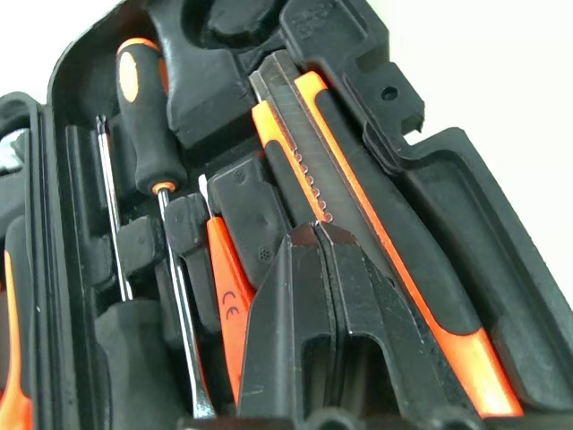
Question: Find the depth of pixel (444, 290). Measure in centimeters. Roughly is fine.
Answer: 9 cm

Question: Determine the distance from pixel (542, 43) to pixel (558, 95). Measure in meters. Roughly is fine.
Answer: 0.02 m

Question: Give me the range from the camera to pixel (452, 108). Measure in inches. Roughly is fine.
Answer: 5 in

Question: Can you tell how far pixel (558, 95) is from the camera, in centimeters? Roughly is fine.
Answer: 11 cm

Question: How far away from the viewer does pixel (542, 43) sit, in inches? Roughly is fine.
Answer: 5 in

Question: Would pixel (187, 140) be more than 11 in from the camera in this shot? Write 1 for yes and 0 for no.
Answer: 0

